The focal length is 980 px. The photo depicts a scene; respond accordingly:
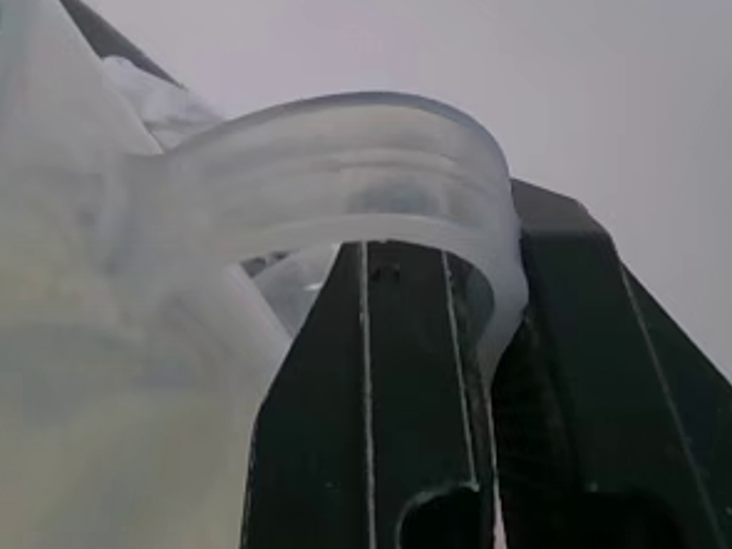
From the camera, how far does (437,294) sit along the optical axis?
0.240 feet

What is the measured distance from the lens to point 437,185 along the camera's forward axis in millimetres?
80

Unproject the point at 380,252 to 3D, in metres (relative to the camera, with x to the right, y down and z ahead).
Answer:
(0.001, -0.002, 0.076)

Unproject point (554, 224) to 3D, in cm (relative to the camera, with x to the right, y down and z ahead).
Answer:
(1.5, -0.4, 7.9)

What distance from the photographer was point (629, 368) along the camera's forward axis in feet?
0.225

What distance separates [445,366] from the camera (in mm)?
68

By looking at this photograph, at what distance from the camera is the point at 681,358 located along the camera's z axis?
7.0cm

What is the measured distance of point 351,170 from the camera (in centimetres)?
8.2

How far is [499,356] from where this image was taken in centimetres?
7.7

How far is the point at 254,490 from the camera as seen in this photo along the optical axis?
0.062m

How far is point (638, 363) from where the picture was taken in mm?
69
